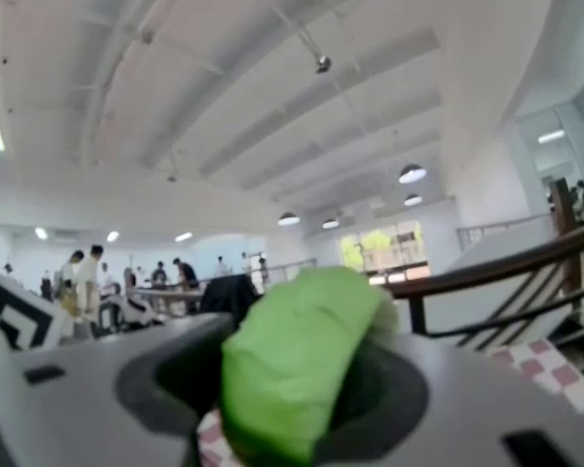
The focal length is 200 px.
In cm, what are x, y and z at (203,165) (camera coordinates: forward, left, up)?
(411.7, 199.5, 155.7)

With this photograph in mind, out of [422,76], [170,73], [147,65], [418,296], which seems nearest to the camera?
[418,296]

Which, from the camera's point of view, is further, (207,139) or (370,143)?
(370,143)

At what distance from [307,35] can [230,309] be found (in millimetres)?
2603

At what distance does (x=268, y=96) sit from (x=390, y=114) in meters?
2.520

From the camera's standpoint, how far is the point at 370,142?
4.226 metres

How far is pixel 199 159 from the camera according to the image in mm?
3824

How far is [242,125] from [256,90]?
0.801 metres

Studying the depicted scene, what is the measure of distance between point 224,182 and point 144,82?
3.217 metres

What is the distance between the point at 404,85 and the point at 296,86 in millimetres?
1912

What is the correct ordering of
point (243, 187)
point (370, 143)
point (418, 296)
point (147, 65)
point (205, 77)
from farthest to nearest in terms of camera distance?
point (243, 187)
point (370, 143)
point (205, 77)
point (147, 65)
point (418, 296)

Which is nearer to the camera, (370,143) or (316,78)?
(316,78)

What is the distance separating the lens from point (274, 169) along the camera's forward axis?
191.21 inches

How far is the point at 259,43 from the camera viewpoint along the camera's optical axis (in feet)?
5.774

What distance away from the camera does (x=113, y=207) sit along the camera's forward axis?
2.967 metres

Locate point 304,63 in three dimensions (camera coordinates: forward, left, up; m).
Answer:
(2.229, -0.233, 2.334)

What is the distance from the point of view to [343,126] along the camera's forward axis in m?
3.752

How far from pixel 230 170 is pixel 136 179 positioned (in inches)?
83.37

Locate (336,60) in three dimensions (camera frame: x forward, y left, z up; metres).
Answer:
(2.274, -0.701, 2.441)

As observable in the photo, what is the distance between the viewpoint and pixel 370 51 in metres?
2.152

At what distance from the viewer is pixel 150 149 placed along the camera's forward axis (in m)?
2.982

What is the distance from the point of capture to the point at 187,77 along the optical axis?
76.05 inches

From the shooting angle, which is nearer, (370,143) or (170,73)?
(170,73)
